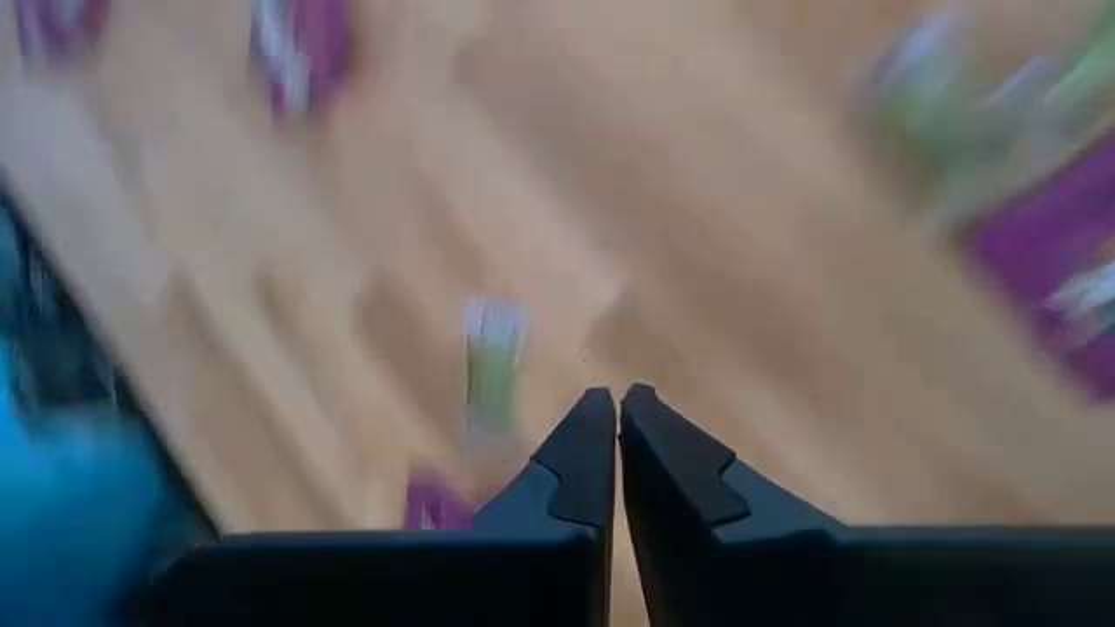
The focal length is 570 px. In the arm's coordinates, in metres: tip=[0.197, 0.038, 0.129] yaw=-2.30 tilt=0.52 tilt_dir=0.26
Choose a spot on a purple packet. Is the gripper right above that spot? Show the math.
Purple packet: pixel (1042, 244)
Going straight down, the gripper lands at: (735, 334)
Offset right in the picture ≈ 0.098 m
Offset up in the picture ≈ 0.036 m
Picture right, in the arm's axes = (cos(yaw), sin(yaw)) = (cos(-2.30), sin(-2.30)) = (-0.666, -0.746)
Picture up, in the arm's axes = (-sin(yaw), cos(yaw)) = (0.746, -0.666)
Move = offset right * picture right + offset up * picture up = 0.098 * (-0.666, -0.746) + 0.036 * (0.746, -0.666) = (-0.038, -0.097) m
Goal = tip + move = (0.197, 0.038) + (-0.038, -0.097) = (0.159, -0.059) m
Distance to move = sqrt((-0.038)^2 + (-0.097)^2) = 0.104 m
Lined up (within 0.02 m)? 0.104 >= 0.02, so no
